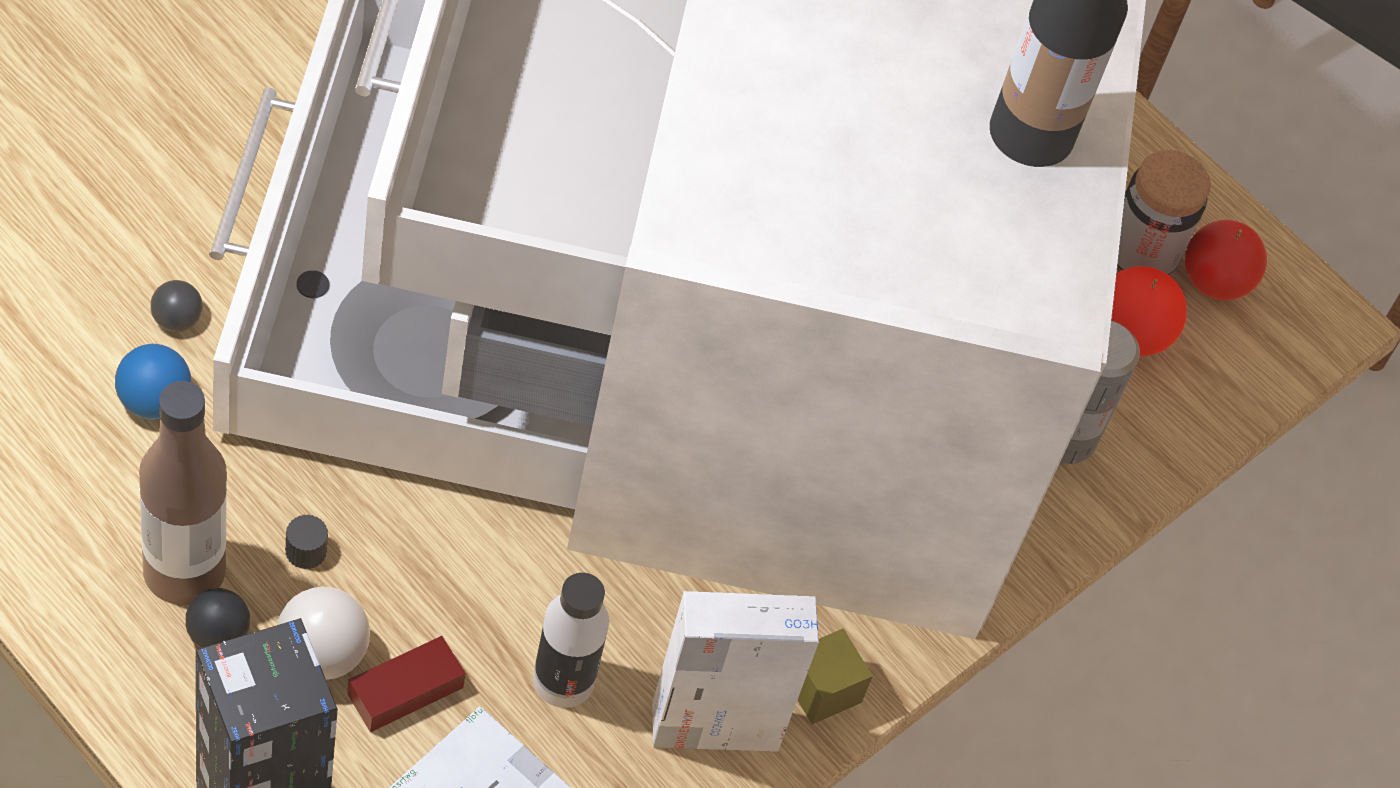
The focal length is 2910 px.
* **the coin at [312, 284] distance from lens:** 7.4 ft
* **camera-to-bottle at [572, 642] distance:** 6.7 ft
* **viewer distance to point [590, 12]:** 7.0 ft
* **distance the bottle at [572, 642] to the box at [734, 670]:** 0.4 ft
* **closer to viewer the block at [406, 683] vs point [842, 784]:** the block at [406, 683]
